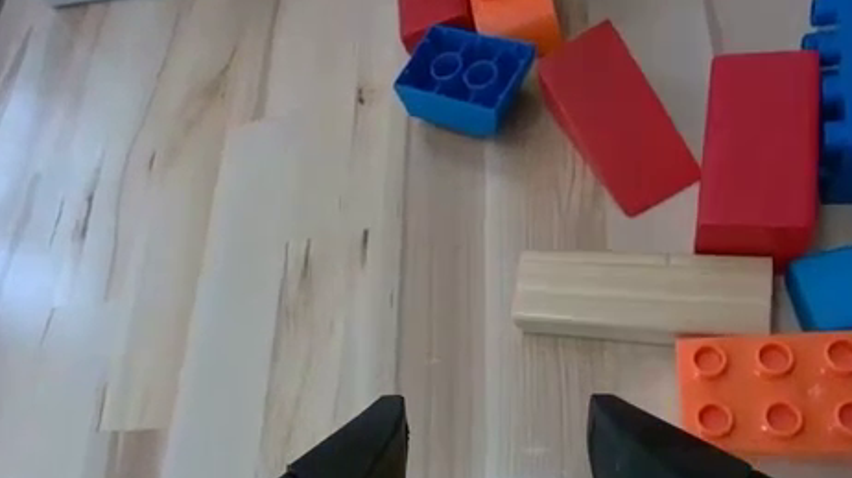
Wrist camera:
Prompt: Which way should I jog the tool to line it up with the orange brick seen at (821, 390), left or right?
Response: My answer: right.

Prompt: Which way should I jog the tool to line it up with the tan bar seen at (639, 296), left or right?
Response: My answer: right.

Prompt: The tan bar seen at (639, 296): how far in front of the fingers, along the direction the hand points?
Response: Roughly 76mm.

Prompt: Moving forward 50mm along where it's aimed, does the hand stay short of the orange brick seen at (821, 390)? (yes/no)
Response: no

